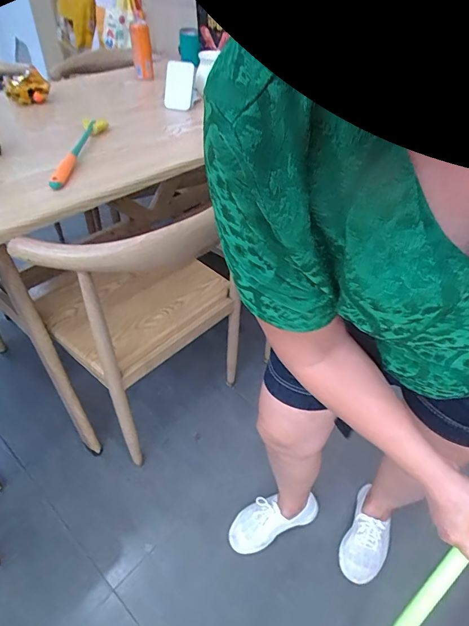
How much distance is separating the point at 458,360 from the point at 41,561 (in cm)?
100.5

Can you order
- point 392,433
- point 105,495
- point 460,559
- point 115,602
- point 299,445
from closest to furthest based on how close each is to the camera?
point 392,433, point 460,559, point 299,445, point 115,602, point 105,495

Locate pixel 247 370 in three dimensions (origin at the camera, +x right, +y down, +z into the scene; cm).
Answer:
(4.2, 19.1, 129.8)

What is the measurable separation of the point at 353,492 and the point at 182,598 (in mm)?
489

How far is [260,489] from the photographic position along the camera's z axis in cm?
107.2

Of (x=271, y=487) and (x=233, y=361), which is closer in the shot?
(x=271, y=487)

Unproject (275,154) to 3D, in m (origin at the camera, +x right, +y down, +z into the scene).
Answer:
(0.023, -0.090, 0.224)

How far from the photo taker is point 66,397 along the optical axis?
0.97m

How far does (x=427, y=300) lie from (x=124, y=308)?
79.5 centimetres

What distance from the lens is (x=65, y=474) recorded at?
105.7 cm

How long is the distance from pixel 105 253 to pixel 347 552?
0.87 meters

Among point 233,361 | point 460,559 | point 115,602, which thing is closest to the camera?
point 460,559

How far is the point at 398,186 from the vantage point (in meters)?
0.22

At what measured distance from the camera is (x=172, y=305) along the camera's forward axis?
964 millimetres

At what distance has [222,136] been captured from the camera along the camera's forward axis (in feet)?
0.76

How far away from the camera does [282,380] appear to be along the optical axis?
25.49 inches

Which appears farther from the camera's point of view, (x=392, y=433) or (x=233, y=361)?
(x=233, y=361)

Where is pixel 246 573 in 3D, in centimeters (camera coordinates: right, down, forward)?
(2.9, 61.9, 93.6)

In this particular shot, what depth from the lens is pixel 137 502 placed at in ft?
3.40

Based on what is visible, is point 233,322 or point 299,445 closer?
point 299,445

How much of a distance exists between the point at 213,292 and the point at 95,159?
405 mm

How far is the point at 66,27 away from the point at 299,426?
6.364 ft

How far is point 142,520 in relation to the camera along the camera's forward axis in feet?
3.32
